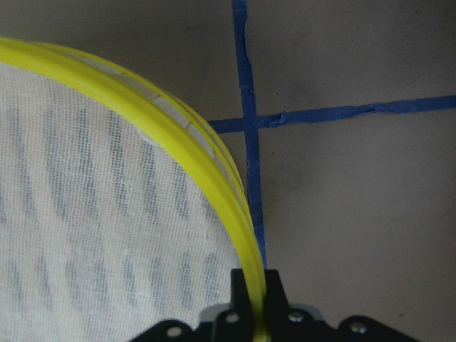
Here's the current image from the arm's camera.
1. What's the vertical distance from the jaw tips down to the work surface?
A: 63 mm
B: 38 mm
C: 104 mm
C
